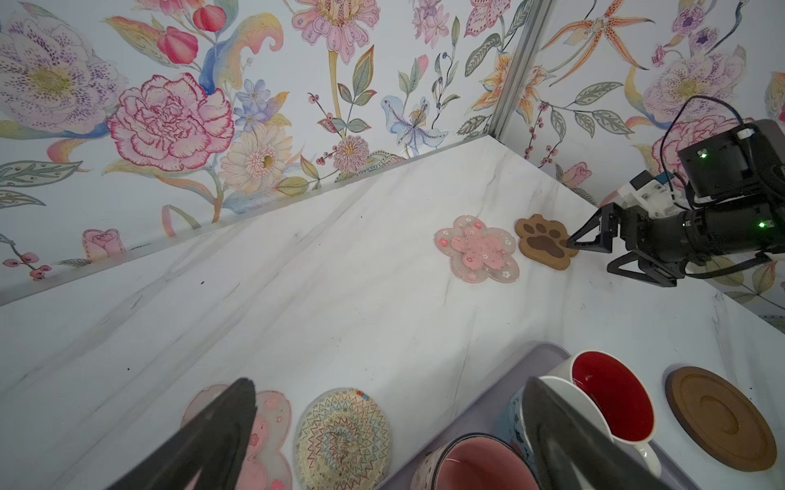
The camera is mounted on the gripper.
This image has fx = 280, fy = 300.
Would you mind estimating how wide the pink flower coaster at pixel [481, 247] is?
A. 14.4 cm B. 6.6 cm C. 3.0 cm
A
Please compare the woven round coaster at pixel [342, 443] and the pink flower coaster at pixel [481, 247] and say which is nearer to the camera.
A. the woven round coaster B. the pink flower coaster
A
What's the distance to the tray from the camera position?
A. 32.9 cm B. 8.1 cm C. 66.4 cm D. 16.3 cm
A
